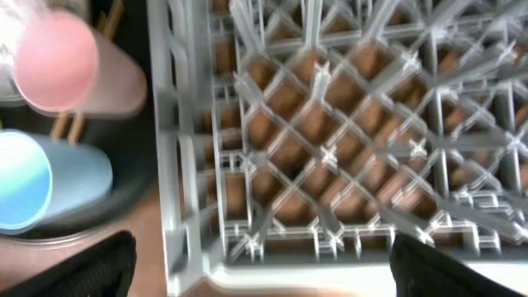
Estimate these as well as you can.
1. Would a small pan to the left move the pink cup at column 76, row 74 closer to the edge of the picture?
no
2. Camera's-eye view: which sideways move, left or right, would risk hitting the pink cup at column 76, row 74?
left
